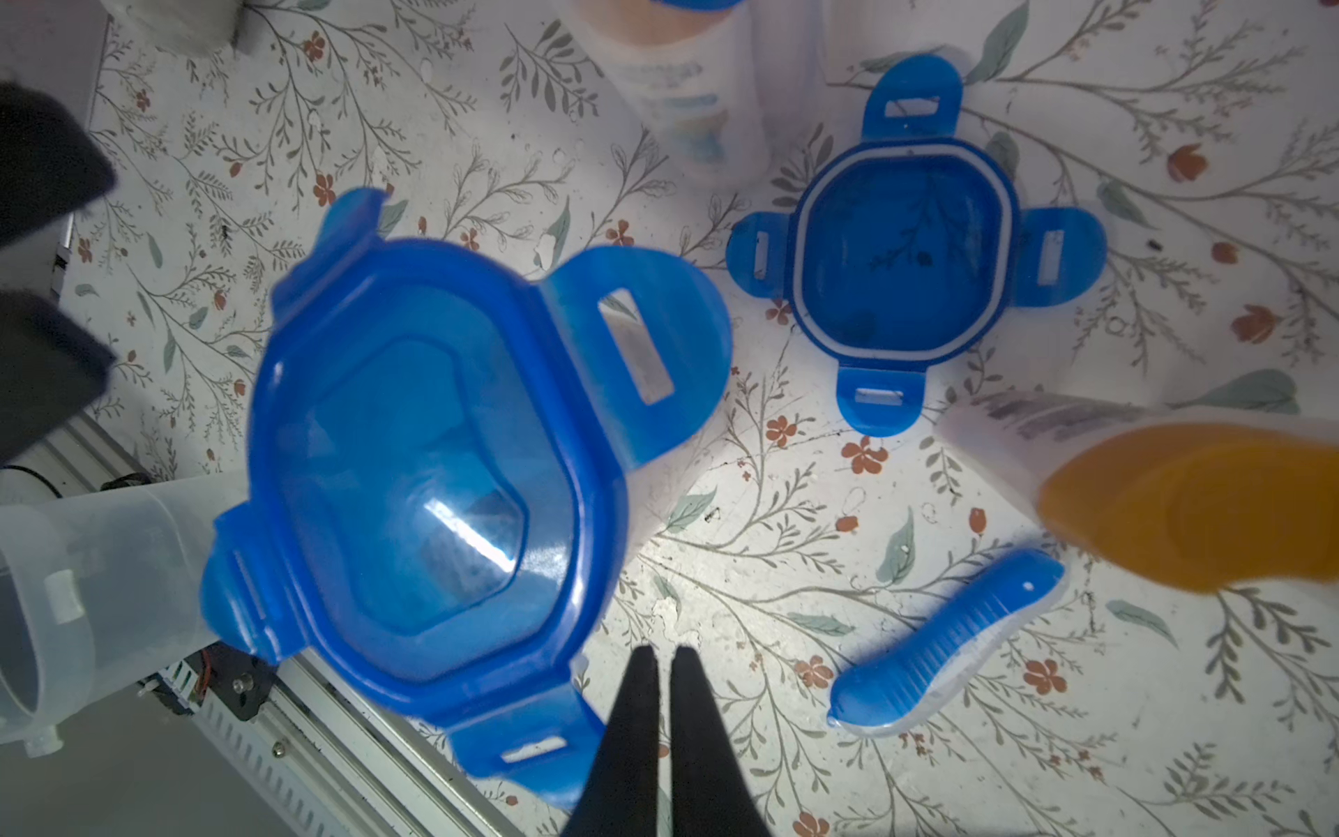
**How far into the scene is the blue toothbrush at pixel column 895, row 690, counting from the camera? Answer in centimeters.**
18.9 centimeters

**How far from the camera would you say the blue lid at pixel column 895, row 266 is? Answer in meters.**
0.190 meters

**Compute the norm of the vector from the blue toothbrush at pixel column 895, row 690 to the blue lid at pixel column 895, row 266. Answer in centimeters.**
16.0 centimeters

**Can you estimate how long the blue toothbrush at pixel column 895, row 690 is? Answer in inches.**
4.1 inches

